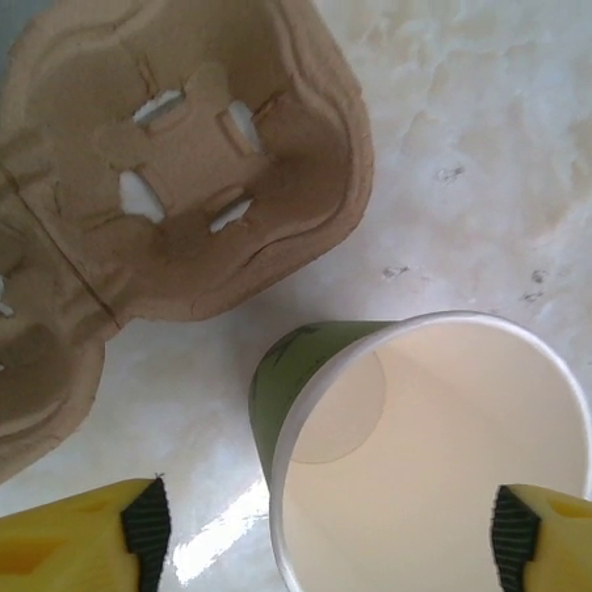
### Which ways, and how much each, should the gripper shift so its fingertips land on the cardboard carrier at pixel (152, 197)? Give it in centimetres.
left: 6.9 cm; up: 2.7 cm; forward: 12.9 cm

